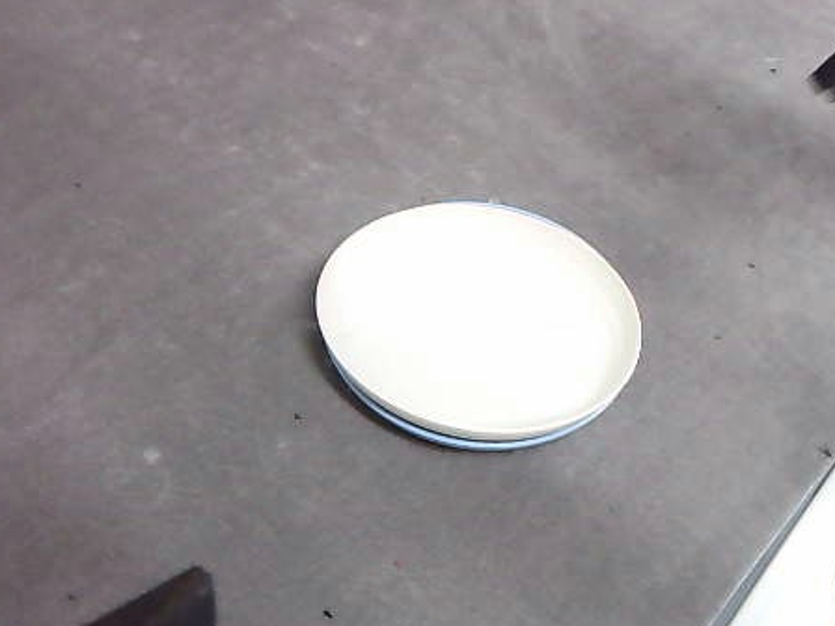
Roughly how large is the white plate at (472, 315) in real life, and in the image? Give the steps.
True size ~ 20.2 cm
Edge pixels: (319, 322), (638, 322)
Apparent size = 638 - 319 = 319 px
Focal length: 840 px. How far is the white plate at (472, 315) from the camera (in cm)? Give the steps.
Distance from the camera = focal length * true size / apparent size = 840 * 20.2 / 319 = 53.2 cm
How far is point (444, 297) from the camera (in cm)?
55.7
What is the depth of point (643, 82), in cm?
74.8
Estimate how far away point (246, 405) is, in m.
0.497
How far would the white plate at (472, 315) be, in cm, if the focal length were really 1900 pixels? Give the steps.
Distance from the camera = focal length * true size / apparent size = 1900 * 20.2 / 319 = 120.3 cm
